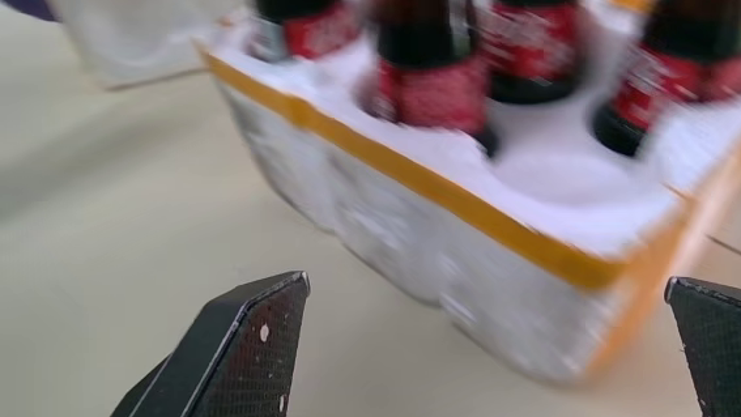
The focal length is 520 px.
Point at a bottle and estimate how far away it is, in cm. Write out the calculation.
Location: (303, 16)
Edges: (254, 6), (348, 6)
Apparent span = 348 - 254 = 94 px
Actual span: about 4.5 cm
Distance = focal length * actual span / apparent span = 520 * 4.5 / 94 = 24.9 cm
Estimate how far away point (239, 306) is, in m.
0.077
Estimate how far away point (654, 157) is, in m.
0.198
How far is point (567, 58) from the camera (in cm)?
24.2
